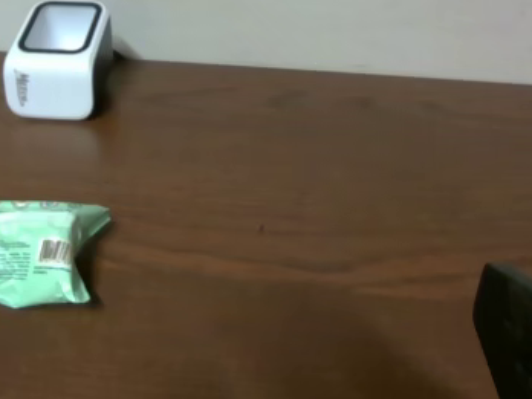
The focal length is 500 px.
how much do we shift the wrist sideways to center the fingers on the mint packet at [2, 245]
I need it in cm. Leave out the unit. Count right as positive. -13.0
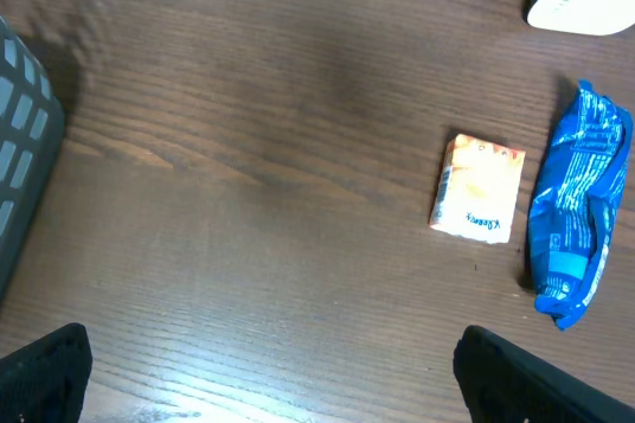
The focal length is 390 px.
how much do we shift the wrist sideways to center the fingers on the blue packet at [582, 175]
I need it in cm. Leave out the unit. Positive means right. 24.6
